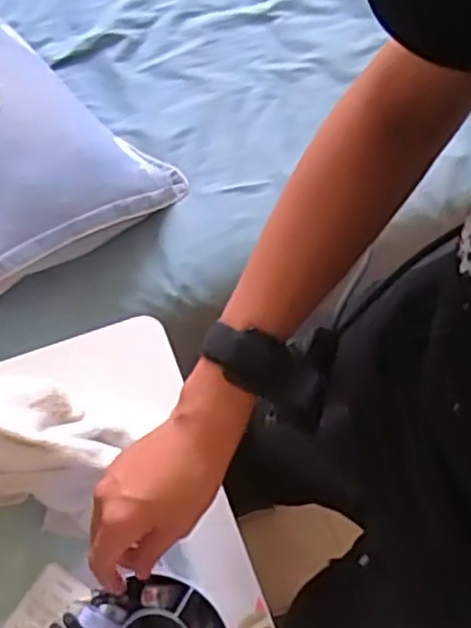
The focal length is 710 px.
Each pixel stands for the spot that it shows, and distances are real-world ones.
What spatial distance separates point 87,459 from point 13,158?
0.445 metres

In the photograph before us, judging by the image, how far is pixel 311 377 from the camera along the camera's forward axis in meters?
0.428

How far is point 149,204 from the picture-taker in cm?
99.5

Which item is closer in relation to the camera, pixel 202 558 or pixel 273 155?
pixel 202 558

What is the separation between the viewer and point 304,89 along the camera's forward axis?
3.785 feet

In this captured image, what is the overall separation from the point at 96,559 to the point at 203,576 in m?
0.179

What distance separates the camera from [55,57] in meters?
1.135

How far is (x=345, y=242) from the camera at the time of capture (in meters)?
0.437

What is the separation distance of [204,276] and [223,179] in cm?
16.3

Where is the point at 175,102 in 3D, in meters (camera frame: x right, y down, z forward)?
(-0.099, -0.328, 1.121)

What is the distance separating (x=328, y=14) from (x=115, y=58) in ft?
1.186

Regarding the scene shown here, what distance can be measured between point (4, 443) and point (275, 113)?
0.754m

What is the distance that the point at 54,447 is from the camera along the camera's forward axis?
560 millimetres

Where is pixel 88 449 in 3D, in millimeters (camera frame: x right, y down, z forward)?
(-125, 114, 584)

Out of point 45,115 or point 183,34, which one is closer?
point 45,115

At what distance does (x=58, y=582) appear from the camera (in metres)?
0.582

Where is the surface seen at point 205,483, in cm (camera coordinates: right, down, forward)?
(-2.1, 10.8, 44.9)

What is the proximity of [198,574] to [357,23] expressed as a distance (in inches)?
37.69

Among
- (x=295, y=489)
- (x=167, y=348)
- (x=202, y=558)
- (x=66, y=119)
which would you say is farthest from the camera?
(x=66, y=119)

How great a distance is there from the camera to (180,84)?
1.140 metres

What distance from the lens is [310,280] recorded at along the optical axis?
0.438 metres

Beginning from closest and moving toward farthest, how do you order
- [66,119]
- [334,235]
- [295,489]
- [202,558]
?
[334,235], [202,558], [295,489], [66,119]

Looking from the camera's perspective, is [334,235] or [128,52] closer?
[334,235]
